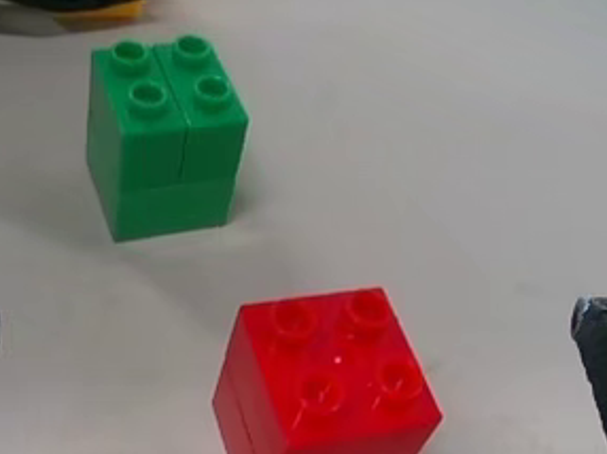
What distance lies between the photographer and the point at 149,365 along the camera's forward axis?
0.190m

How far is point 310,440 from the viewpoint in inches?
5.75

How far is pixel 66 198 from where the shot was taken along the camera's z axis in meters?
0.216

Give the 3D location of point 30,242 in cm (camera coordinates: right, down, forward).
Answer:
(-6.8, 0.4, 20.4)

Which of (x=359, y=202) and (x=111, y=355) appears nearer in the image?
(x=111, y=355)

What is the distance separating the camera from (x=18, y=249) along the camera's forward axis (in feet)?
0.661

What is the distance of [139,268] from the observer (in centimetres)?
20.8

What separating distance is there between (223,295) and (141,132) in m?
0.047

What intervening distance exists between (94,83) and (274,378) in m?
0.094

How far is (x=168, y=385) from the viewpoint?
18.8cm

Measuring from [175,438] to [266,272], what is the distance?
54 millimetres

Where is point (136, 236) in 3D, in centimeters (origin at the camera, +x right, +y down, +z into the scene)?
(-4.3, 0.2, 21.2)

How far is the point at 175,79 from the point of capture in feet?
0.663

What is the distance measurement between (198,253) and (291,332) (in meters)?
0.066

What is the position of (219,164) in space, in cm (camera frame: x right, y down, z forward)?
(-2.1, -1.5, 20.6)

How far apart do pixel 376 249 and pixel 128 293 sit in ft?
0.228

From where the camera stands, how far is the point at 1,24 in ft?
0.828

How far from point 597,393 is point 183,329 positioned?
11.6 centimetres

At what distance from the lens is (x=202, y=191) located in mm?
210
